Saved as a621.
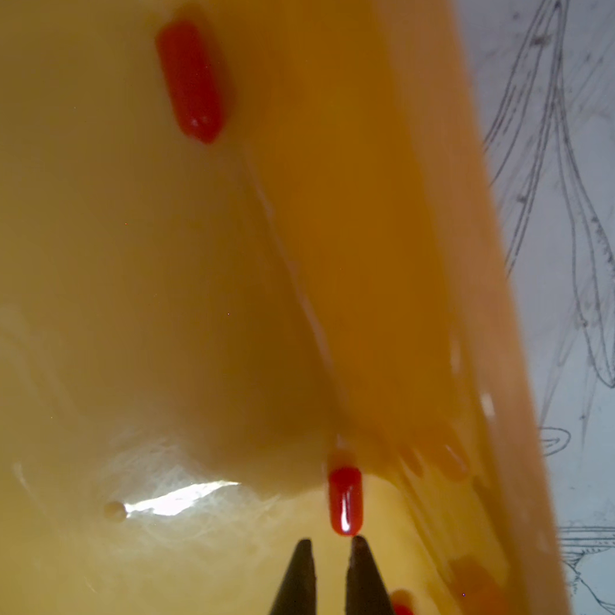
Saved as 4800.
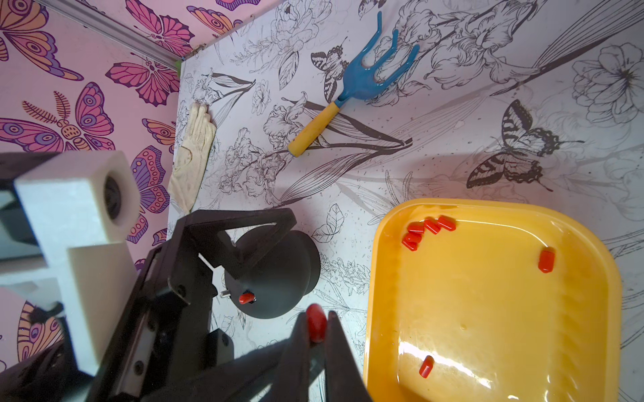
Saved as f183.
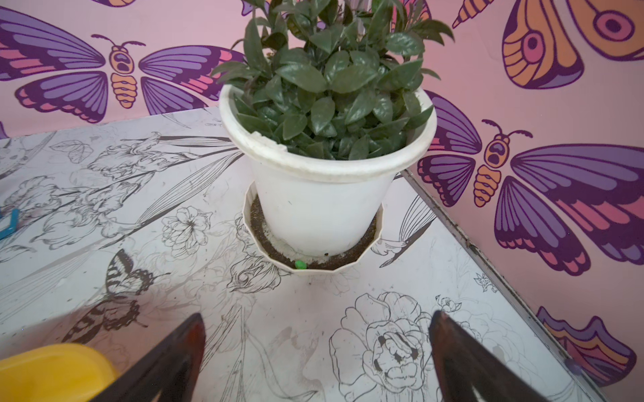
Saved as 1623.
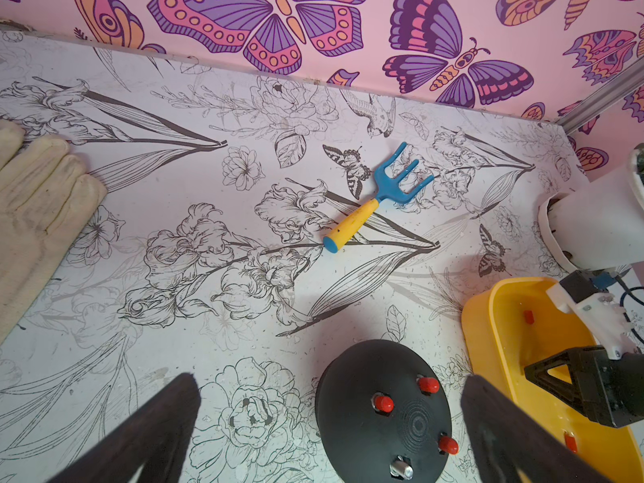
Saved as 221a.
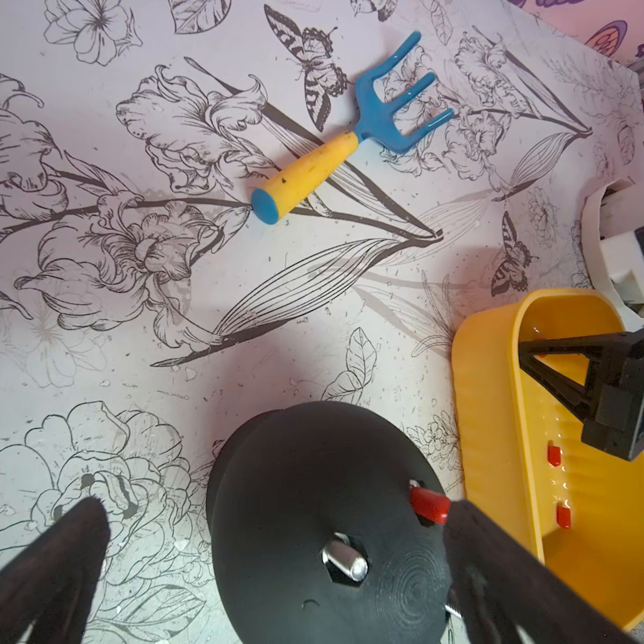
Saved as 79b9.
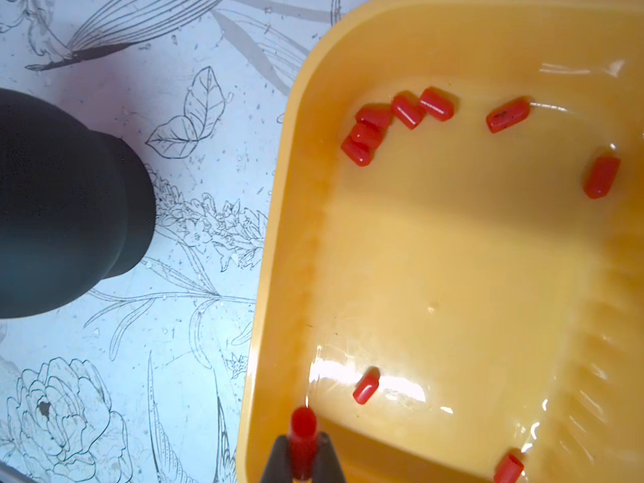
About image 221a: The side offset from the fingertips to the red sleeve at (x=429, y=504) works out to 2.3 in right.
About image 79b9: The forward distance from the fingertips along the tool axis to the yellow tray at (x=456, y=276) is 4.2 in.
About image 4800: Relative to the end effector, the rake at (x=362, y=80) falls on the right.
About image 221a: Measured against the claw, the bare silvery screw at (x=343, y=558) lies right.
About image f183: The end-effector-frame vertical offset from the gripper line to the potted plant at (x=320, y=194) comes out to 0.7 in up.
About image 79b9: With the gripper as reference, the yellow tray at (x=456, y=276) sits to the right.
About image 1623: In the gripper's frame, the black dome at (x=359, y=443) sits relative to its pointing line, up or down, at 5.0 in down.
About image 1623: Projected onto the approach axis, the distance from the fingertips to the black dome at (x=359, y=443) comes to 2.0 in.
